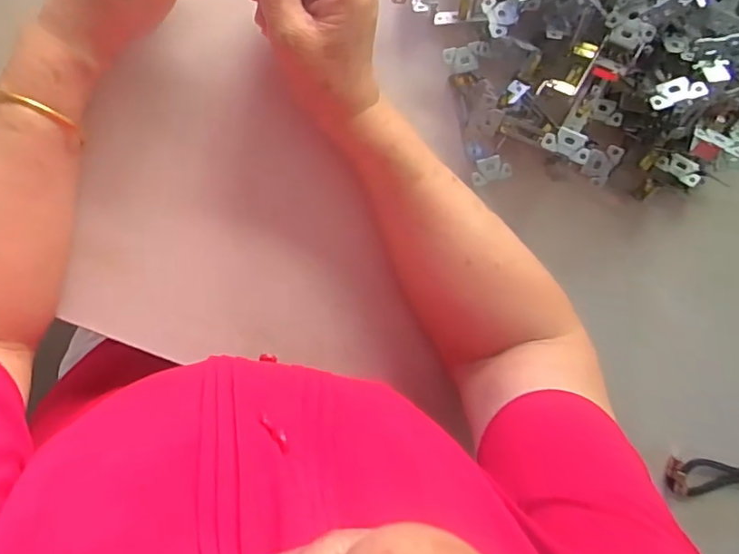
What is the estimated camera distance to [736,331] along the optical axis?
57.8cm

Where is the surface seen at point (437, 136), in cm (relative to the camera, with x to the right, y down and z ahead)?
(5.3, -11.4, 42.3)

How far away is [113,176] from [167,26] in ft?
0.373

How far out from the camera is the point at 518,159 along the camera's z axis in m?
0.444

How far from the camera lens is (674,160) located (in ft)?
1.492

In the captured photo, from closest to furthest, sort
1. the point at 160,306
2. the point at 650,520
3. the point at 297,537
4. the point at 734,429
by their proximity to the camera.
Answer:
the point at 297,537 < the point at 650,520 < the point at 160,306 < the point at 734,429

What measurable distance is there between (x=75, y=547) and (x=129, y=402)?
0.096 metres

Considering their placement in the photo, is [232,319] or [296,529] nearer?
[296,529]

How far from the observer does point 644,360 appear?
514 millimetres

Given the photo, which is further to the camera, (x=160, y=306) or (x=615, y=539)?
(x=160, y=306)

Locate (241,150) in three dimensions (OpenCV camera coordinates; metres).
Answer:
(-0.096, -0.095, 0.379)

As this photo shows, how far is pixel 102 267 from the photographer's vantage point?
37.4 cm

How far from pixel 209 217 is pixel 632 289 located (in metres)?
0.367

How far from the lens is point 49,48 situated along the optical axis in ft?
0.925

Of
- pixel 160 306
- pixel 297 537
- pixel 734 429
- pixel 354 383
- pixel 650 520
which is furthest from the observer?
pixel 734 429

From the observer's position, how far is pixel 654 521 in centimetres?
28.7

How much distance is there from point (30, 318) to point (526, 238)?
0.396 metres

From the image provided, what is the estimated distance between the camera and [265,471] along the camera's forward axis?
0.897 feet

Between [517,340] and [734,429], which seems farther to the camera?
[734,429]

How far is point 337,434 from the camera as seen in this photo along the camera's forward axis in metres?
0.303

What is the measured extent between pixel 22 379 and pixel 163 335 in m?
0.097

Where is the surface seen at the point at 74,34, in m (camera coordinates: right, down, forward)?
(-0.176, -0.144, 0.283)

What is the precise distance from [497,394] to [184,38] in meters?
0.327
